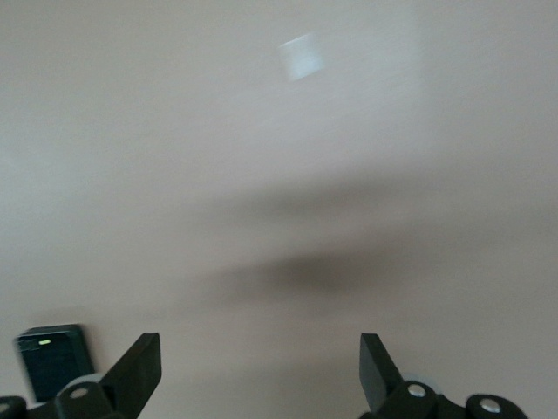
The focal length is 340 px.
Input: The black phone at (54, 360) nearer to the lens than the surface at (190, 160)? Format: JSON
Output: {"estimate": false}
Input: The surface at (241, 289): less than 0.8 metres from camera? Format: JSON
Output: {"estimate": true}
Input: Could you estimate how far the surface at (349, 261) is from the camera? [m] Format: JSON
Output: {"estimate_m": 0.310}
